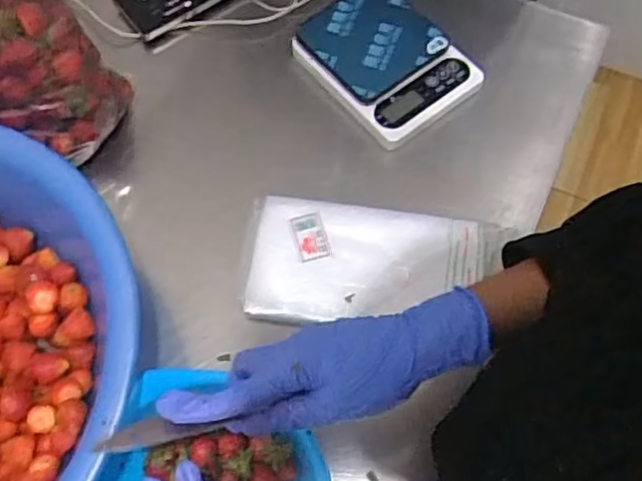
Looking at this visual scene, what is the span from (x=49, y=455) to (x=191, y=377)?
13.1 centimetres

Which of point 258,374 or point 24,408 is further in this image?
point 24,408

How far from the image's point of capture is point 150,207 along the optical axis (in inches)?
27.00

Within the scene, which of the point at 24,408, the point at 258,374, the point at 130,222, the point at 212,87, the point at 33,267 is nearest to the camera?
the point at 258,374

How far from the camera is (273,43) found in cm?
74.5

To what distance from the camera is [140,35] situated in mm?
750

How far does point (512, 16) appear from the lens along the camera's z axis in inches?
30.58

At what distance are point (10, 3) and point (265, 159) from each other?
0.282 meters

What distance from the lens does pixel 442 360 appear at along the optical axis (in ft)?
1.269

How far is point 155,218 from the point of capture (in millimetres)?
676

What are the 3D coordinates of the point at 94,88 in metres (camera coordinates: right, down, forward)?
(-0.212, -0.142, 0.608)

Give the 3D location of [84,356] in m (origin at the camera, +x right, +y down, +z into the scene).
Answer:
(-0.198, 0.097, 0.552)

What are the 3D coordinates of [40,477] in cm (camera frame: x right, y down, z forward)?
(-21.8, 18.4, 51.7)

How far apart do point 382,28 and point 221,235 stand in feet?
0.942

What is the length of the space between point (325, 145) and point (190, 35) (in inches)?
8.41

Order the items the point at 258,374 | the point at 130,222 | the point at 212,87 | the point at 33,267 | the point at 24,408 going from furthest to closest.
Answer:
the point at 212,87 > the point at 130,222 > the point at 33,267 > the point at 24,408 > the point at 258,374

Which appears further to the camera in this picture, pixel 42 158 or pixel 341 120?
pixel 341 120

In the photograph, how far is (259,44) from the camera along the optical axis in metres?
0.745

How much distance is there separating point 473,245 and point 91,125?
382 millimetres

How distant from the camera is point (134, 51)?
74.7 centimetres

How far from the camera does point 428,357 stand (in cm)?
38.8

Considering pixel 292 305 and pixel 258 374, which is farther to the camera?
pixel 292 305

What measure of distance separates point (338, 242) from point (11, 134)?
30.3 centimetres
